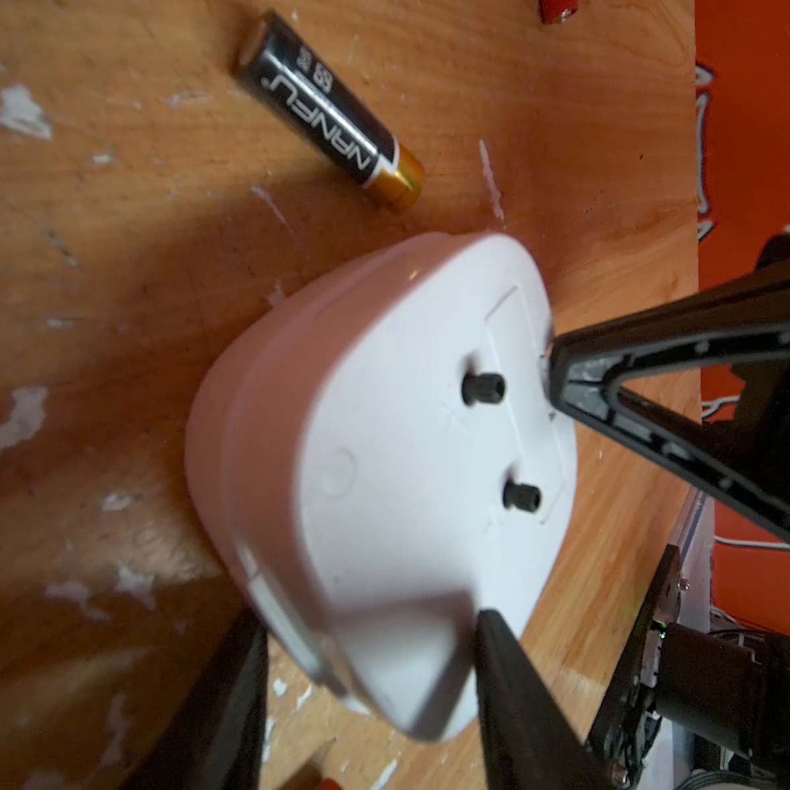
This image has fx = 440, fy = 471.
lateral and vertical gripper move to the black-and-gold AA battery at (x=280, y=70)	2.0 centimeters left, then 10.0 centimeters up
axial distance tip to the black-and-gold AA battery at (x=280, y=70)	4.0 centimeters
